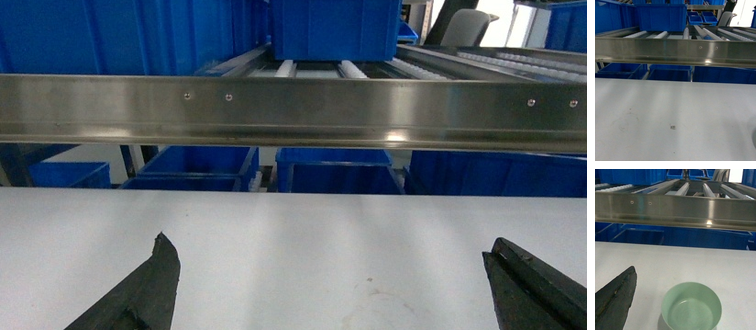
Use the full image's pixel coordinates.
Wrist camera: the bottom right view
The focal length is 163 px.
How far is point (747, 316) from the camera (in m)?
0.354
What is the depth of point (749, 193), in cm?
86.7
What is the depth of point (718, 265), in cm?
50.7
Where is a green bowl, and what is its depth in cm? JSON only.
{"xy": [692, 307], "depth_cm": 37.1}
